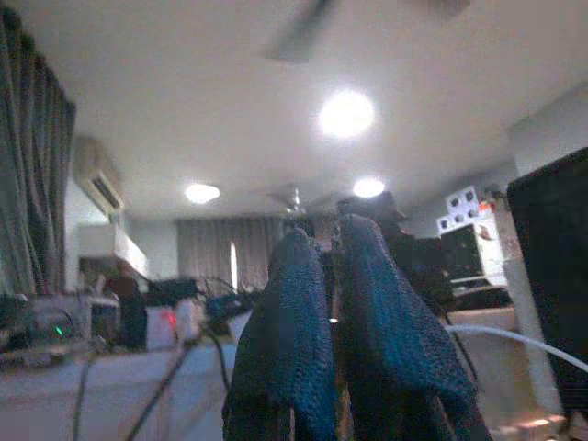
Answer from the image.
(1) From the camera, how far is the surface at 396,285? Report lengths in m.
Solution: 0.066
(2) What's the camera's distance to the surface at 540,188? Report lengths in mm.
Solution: 514
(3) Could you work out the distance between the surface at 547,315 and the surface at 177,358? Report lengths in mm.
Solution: 511
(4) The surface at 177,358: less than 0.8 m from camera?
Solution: yes
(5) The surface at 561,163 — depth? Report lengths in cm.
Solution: 48.5
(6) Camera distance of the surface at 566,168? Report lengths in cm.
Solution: 47.9
